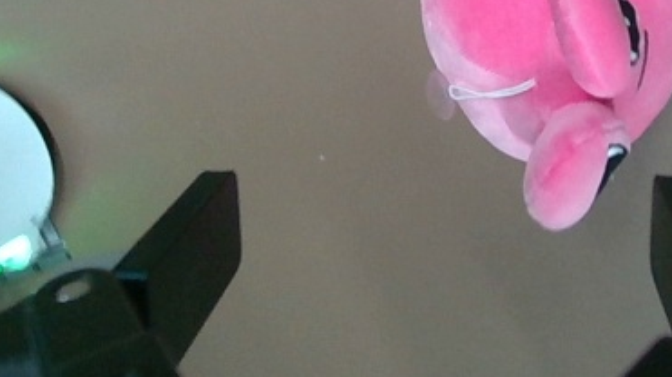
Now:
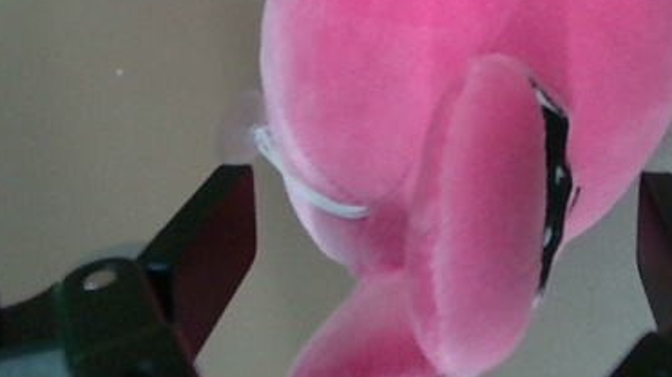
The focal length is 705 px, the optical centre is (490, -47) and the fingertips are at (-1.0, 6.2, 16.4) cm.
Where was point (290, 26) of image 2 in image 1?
[448, 10]
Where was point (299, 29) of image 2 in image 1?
[455, 7]
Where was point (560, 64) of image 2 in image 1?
out of view
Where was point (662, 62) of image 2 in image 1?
out of view
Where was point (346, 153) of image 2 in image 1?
[509, 53]
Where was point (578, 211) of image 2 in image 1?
[649, 66]
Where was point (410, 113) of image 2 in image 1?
[535, 11]
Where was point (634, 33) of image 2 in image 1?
out of view
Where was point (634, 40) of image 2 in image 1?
out of view
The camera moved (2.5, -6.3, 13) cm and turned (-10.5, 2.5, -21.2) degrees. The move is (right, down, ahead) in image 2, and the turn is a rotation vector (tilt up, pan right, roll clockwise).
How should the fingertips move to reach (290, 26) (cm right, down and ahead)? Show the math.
In image 1: (448, 10)
Lens distortion: small
Without the rotation = (448, 10) rotated by (10.5, -2.5, 21.2) degrees = (423, -142)
Parallax in y = -142 - 26 = -168 px
Pixels from centre = -142 - (-47) = -95 px
Depth = (focal length * move down - pixels from centre * move ahead) / parallax = (705 * (-6.3) - (-95) * 13) / (-168) = (-4441.5 - (-1235)) / (-168) = -3206.5 / (-168) = 19.1 cm
Right of the camera = (x - centre x) * depth / focal length = (290 - 490) * 19.1 / 705 = -5.4 cm
Down from the camera = (y - centre y) * depth / focal length = (26 - (-47)) * 19.1 / 705 = 2.0 cm
From the fingertips = (right, down, depth) - fingertips = (-5.4, 2.0, 19.1) - (-1.0, 6.2, 16.4) = (-4.4, -4.2, 2.7) cm
Between the fingers? no
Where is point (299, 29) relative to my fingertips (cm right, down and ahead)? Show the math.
In image 1: (455, 7)
Lens distortion: small
Without the rotation = (455, 7) rotated by (10.5, -2.5, 21.2) degrees = (431, -142)
Parallax in y = -142 - 29 = -171 px
Pixels from centre = -142 - (-47) = -95 px
Depth = (focal length * move down - pixels from centre * move ahead) / parallax = (705 * (-6.3) - (-95) * 13) / (-171) = (-4441.5 - (-1235)) / (-171) = -3206.5 / (-171) = 18.8 cm
Right of the camera = (x - centre x) * depth / focal length = (299 - 490) * 18.8 / 705 = -5.1 cm
Down from the camera = (y - centre y) * depth / focal length = (29 - (-47)) * 18.8 / 705 = 2.0 cm
From the fingertips = (right, down, depth) - fingertips = (-5.1, 2.0, 18.8) - (-1.0, 6.2, 16.4) = (-4.1, -4.2, 2.4) cm
Between the fingers? no
